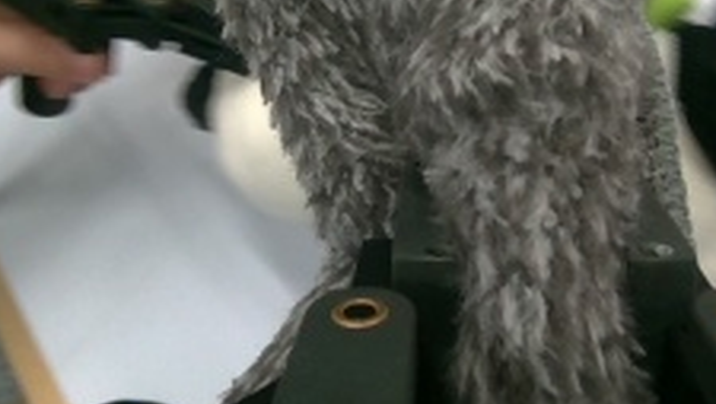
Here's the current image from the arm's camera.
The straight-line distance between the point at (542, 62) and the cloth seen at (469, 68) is 0.9cm.
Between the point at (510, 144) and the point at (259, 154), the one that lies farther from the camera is the point at (259, 154).
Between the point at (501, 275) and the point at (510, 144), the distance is 1.4cm.
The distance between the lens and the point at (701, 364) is 6.5cm.
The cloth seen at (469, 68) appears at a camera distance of 7.7cm.
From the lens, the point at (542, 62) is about 7.3cm away.
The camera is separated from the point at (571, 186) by 7.3cm.
